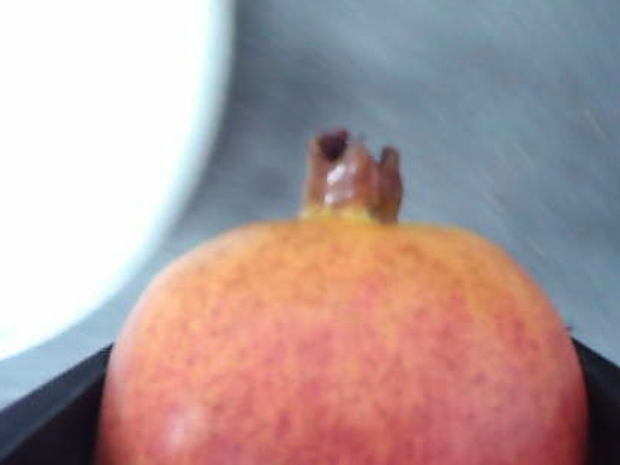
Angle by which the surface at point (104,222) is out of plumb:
61°
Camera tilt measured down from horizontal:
78°
